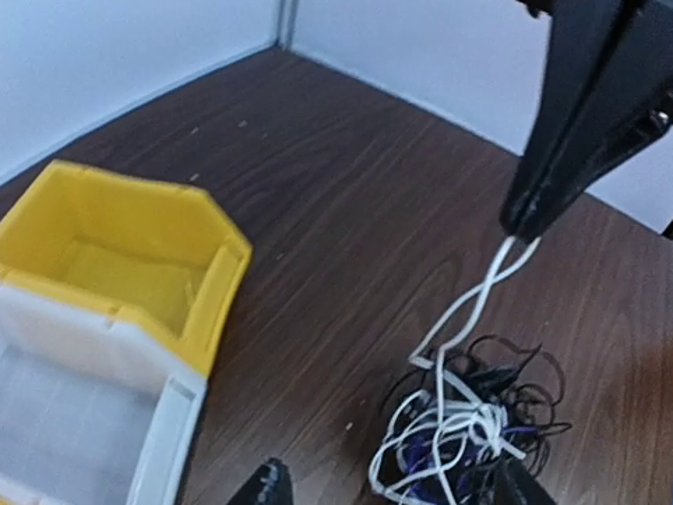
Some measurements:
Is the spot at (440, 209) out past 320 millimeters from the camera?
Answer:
Yes.
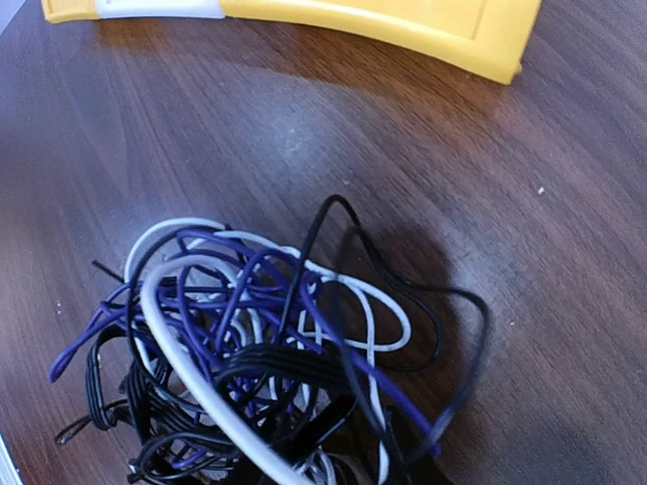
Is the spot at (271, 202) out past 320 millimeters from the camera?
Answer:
No.
